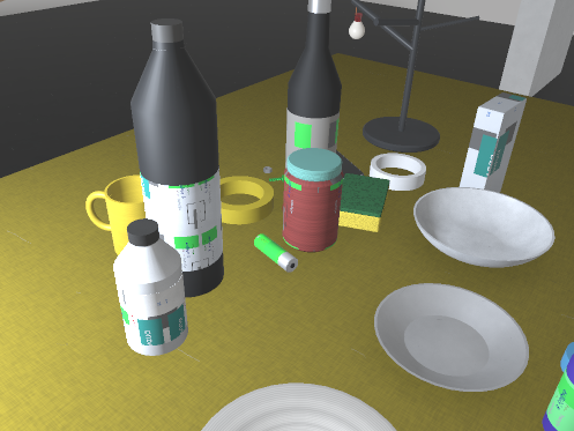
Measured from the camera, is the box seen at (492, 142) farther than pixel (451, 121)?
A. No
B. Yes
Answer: A. No
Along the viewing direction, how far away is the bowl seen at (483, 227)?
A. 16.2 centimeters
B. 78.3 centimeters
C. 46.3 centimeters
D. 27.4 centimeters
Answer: B. 78.3 centimeters
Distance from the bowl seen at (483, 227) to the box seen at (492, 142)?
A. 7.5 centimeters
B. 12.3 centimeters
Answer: B. 12.3 centimeters
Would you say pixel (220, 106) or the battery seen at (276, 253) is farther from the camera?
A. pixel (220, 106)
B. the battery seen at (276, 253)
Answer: A. pixel (220, 106)
